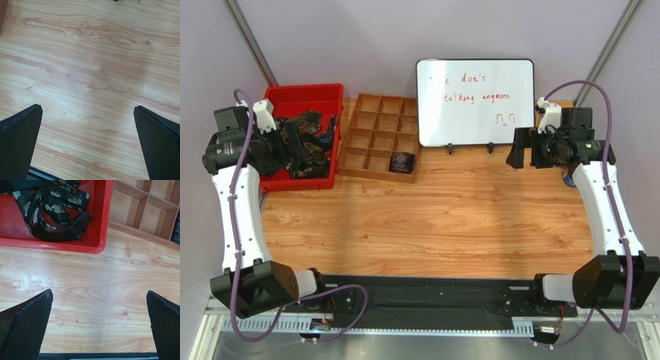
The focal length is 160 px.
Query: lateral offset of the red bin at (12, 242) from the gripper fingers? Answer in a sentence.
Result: I'd say 152 mm to the left.
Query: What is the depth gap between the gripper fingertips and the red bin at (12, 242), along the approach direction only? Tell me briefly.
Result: Around 137 mm forward.
